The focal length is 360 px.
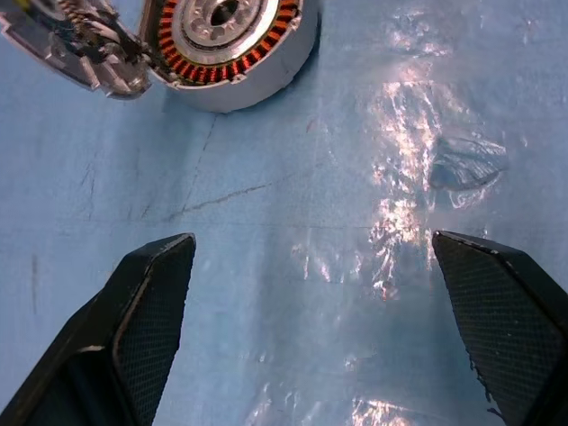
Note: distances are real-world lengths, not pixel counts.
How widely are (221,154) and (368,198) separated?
80 millimetres

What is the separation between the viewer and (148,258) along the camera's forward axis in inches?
3.03

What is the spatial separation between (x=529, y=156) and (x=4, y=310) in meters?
0.314

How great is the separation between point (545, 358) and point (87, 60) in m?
0.180

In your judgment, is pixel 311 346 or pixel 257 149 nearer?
pixel 311 346

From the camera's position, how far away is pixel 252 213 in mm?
176

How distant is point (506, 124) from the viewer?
139mm

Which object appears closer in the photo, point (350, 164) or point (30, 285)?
point (350, 164)

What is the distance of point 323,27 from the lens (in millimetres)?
179

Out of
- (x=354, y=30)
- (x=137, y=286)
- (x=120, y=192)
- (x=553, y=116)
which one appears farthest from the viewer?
(x=120, y=192)

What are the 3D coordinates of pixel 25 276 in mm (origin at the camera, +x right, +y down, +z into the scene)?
(-173, 43, 233)

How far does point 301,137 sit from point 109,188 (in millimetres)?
126

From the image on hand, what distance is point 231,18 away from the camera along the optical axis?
169 mm

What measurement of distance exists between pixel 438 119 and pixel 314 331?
106mm

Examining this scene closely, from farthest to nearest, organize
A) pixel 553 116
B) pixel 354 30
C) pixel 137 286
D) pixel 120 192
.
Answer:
1. pixel 120 192
2. pixel 354 30
3. pixel 553 116
4. pixel 137 286

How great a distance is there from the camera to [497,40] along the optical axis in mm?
144

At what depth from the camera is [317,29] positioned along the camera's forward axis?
180 millimetres

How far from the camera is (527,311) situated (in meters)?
0.065

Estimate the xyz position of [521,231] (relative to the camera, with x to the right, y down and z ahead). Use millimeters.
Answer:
(89, 7, 130)

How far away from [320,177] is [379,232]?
3.7 centimetres

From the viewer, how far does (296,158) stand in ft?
0.556

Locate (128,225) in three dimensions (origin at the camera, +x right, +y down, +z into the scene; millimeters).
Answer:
(-91, 7, 205)

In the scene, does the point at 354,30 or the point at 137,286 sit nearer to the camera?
the point at 137,286
